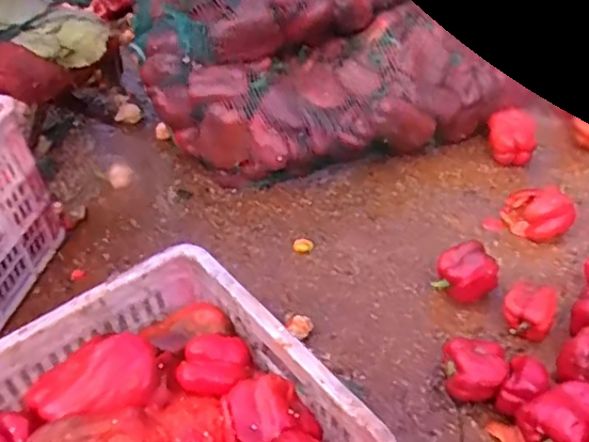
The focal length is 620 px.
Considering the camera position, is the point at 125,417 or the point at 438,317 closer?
the point at 125,417

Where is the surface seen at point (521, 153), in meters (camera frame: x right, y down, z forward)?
(0.443, -0.132, 1.219)

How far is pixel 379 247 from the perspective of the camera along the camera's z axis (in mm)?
1121

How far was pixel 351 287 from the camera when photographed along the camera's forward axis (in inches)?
41.37

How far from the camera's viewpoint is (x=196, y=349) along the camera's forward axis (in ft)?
2.209

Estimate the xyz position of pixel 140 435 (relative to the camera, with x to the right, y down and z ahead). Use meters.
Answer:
(-0.145, 0.201, 0.588)

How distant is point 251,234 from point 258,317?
0.516 m

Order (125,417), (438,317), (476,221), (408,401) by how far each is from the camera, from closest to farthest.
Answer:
(125,417), (408,401), (438,317), (476,221)

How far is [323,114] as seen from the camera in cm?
116.6

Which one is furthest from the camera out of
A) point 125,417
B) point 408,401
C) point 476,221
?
point 476,221

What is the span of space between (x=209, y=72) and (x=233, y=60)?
50 millimetres

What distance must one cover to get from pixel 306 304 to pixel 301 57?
51.4cm

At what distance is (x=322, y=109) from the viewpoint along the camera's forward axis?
115.9 cm

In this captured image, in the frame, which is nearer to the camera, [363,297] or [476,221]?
[363,297]

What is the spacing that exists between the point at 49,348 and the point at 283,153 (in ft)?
2.014

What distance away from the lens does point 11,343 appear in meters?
0.648

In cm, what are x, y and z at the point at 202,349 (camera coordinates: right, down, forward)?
(-9.9, 13.8, 67.2)

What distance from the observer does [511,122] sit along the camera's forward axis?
4.104 feet

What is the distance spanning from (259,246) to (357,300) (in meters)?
0.212

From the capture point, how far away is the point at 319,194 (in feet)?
4.054

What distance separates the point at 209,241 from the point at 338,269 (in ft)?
0.805

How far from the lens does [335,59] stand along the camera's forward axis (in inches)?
49.00
